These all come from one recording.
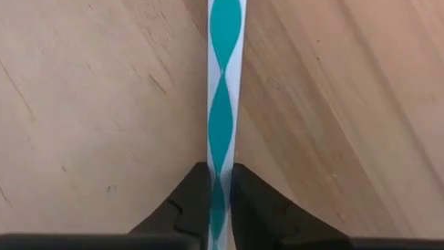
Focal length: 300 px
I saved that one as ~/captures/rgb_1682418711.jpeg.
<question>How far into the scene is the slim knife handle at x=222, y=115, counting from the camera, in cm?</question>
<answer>10.0cm</answer>
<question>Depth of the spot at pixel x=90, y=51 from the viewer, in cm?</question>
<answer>9.8cm</answer>
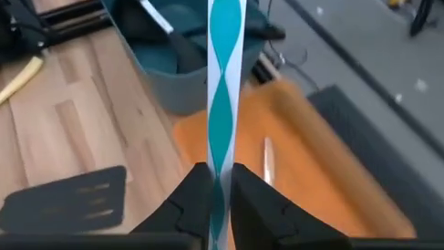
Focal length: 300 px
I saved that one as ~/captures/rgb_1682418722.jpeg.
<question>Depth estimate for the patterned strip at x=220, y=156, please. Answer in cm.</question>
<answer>10.3cm</answer>
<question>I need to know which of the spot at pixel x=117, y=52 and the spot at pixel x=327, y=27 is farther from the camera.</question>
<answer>The spot at pixel x=327, y=27</answer>
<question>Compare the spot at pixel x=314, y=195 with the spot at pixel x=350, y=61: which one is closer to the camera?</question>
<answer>The spot at pixel x=314, y=195</answer>
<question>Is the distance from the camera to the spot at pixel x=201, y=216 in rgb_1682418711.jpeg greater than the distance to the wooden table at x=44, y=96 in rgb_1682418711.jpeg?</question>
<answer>No</answer>
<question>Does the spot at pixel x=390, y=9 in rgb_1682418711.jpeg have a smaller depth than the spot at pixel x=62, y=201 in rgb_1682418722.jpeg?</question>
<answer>Yes</answer>
